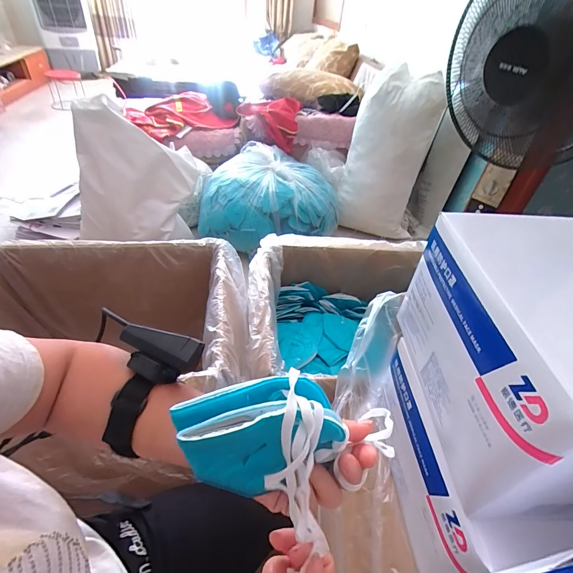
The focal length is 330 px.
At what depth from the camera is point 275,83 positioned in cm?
245.1

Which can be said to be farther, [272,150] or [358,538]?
[272,150]

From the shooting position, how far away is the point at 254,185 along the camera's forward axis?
1.611 meters

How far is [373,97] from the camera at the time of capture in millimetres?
1687

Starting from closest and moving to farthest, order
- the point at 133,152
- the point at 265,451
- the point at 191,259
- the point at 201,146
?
the point at 265,451 → the point at 191,259 → the point at 133,152 → the point at 201,146

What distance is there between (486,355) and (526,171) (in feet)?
2.727

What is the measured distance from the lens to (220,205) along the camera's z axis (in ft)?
5.376

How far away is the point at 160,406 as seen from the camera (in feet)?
0.937

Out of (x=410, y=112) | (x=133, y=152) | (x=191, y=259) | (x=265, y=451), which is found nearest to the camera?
(x=265, y=451)

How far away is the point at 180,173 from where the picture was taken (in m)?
1.309

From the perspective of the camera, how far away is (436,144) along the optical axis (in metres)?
1.975

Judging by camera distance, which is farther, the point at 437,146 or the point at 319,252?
the point at 437,146

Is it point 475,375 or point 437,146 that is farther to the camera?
point 437,146

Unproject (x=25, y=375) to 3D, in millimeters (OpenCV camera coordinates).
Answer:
(-197, 67, 249)

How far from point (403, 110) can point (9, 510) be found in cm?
191.8

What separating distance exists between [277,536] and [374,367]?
0.940 feet

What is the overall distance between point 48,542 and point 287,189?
1.526 m

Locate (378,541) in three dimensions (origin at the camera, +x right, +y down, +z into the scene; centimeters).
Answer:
(12.2, 33.8, 43.7)

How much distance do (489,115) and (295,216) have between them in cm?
93.4

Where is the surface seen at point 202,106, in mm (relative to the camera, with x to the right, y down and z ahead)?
(-507, -1093, 2000)

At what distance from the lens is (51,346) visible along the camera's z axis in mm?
303

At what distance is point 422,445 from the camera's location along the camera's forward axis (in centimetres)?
39.9

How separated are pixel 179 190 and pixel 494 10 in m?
1.104
